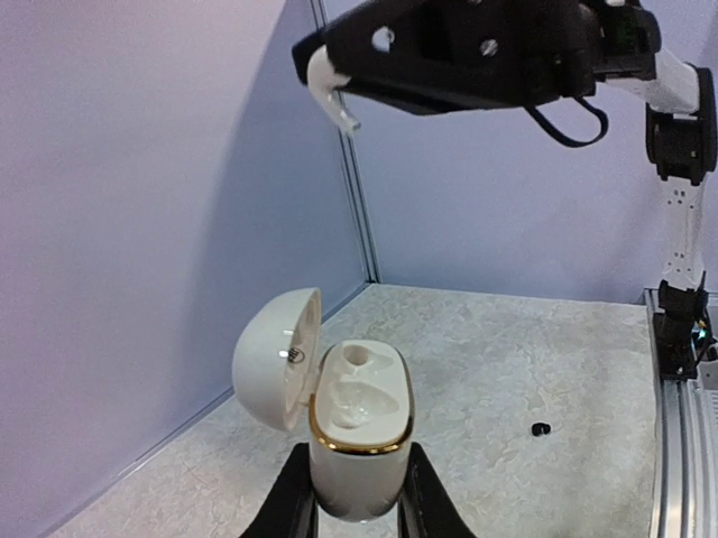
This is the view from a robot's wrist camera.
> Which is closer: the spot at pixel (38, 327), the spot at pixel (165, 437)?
the spot at pixel (38, 327)
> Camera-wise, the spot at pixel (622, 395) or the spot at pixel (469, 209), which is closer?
the spot at pixel (622, 395)
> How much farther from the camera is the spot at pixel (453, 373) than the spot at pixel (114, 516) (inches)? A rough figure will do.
8 inches
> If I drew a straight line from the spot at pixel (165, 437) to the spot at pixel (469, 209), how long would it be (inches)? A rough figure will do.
32 inches
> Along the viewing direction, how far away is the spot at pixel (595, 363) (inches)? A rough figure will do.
21 inches
